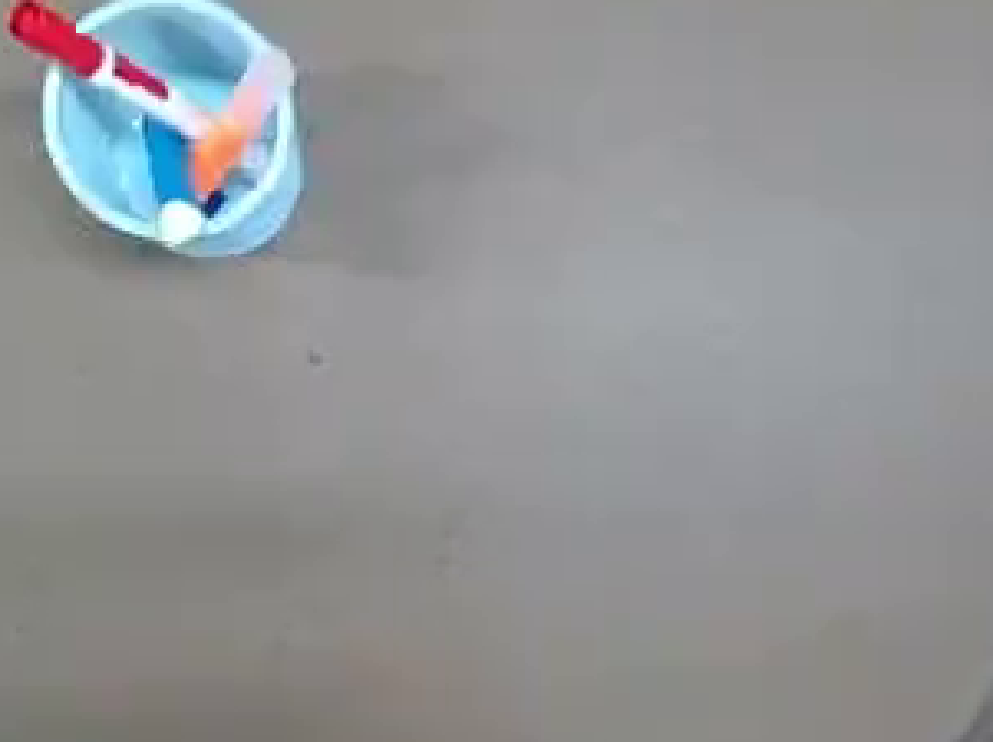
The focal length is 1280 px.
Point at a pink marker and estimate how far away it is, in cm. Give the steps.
Pixel: (34, 21)
Endpoints: (11, 9), (208, 130)
Apparent span = sqrt((208 - 11)^2 + (130 - 9)^2) = 231 px
Real span ≈ 8.4 cm
Distance from the camera = focal length * real span / apparent span = 1280 * 8.4 / 231 = 46.5 cm
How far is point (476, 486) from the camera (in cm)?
59.2
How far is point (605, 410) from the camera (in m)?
0.598
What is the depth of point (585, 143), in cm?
58.7
